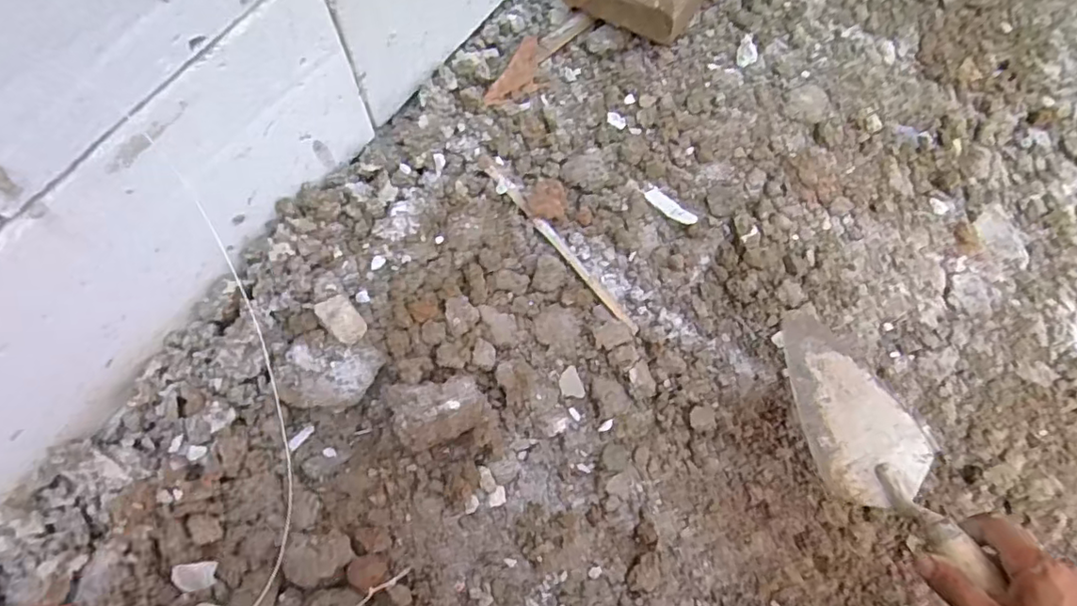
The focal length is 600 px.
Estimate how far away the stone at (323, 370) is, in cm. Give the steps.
Opposite edges: (274, 361), (384, 361)
Physical size ≈ 9.8 cm
Size in pixels = 384 - 274 = 110 px
Distance = focal length · physical size / size in pixels = 600 · 9.8 / 110 = 53.5 cm
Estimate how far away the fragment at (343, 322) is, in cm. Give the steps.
Opposite edges: (326, 299), (358, 341)
Physical size ≈ 4.6 cm
Size in pixels = √((358 - 326)² + (341 - 299)²) = 53 px
Distance = focal length · physical size / size in pixels = 600 · 4.6 / 53 = 52.1 cm
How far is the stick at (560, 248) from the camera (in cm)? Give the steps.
Opposite edges: (481, 156), (634, 333)
Physical size ≈ 23.4 cm
Size in pixels = √((634 - 481)² + (333 - 156)²) = 234 px
Distance = focal length · physical size / size in pixels = 600 · 23.4 / 234 = 60.0 cm
